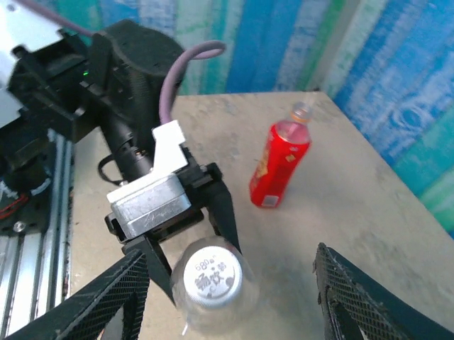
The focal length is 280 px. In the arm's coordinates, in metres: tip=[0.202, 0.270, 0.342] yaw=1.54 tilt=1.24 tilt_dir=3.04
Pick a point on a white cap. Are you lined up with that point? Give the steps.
White cap: pixel (211, 274)
Spot straight below the gripper: (210, 306)
Error right in the picture ≈ -0.001 m
Error up in the picture ≈ 0.014 m
Picture right, in the arm's axes = (cos(yaw), sin(yaw)) = (cos(1.54), sin(1.54)) = (0.031, 1.000)
Picture up, in the arm's axes = (-sin(yaw), cos(yaw)) = (-1.000, 0.031)
Move = error right × picture right + error up × picture up = -0.001 × (0.031, 1.000) + 0.014 × (-1.000, 0.031) = (-0.014, -0.001) m
New position = tip + move = (0.202, 0.270) + (-0.014, -0.001) = (0.188, 0.269) m
Distance to move = √((-0.014)² + (-0.001)²) = 0.014 m
Lined up (within 0.02 m)? 0.014 < 0.02, so yes
